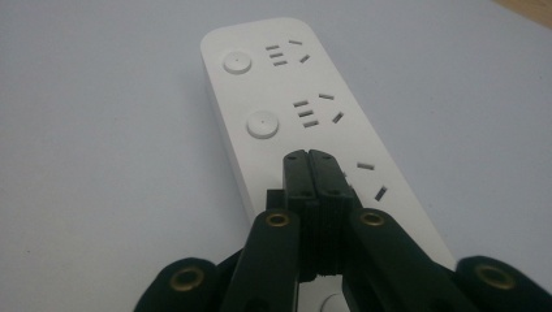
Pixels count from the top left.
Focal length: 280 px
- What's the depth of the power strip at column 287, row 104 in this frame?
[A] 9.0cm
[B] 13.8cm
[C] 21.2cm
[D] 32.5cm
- B
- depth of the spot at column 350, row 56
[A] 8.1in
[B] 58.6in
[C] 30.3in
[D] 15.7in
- A
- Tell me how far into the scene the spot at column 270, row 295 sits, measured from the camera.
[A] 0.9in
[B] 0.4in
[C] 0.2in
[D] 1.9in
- D
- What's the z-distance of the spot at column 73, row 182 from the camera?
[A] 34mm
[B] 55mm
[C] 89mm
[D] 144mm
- D
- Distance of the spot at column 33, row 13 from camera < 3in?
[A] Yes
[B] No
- B
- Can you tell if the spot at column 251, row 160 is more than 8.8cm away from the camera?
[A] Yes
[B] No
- A
